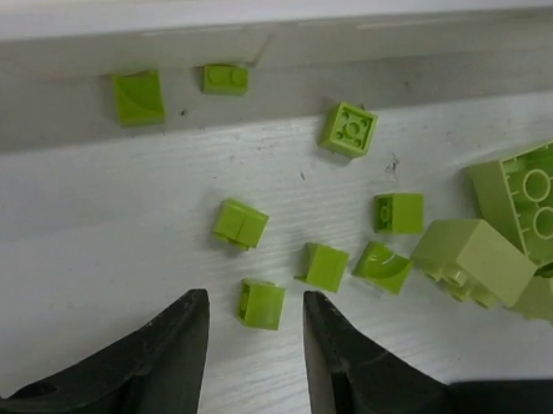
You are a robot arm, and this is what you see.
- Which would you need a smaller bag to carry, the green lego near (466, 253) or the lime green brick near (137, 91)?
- The lime green brick
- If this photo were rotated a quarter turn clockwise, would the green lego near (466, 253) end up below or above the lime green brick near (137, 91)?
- Below
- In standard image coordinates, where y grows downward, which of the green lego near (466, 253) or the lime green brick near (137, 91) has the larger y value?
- The green lego
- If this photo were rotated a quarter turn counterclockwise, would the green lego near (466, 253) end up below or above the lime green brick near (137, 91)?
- Above
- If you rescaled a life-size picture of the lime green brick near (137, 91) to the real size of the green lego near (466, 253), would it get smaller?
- No
